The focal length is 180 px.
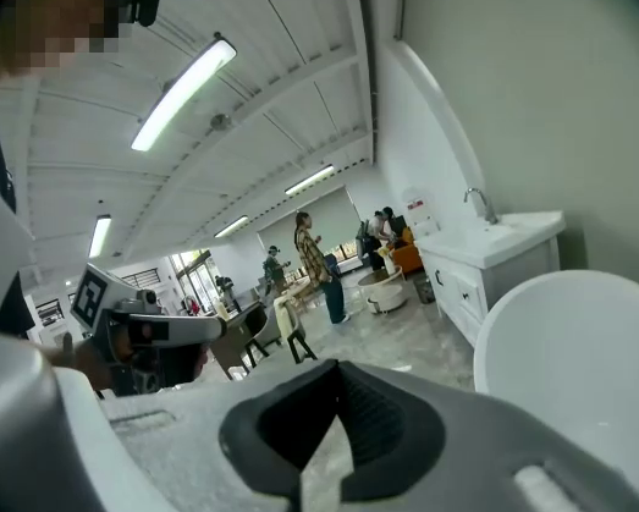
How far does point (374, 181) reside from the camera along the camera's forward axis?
4733 mm

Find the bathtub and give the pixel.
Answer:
(610,364)

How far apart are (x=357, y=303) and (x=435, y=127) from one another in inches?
104.34

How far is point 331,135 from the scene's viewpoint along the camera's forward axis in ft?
10.975

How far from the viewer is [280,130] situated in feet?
8.478

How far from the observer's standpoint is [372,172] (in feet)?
15.469

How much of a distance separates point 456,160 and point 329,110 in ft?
7.528

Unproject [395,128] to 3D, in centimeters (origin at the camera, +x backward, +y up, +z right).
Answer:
(-223.4, 182.5, 104.1)

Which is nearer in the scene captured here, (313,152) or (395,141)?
(395,141)

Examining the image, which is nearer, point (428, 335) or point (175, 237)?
point (428, 335)

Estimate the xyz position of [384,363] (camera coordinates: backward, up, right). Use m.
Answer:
(-1.362, -0.915, 0.546)

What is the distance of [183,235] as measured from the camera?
13.861ft

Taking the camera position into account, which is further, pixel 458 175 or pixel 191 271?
pixel 191 271

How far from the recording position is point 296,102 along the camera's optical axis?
2140 millimetres

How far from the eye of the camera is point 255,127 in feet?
7.513

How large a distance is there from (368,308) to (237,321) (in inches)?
72.56

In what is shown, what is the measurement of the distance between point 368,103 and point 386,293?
2.861 m

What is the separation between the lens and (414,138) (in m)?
1.777
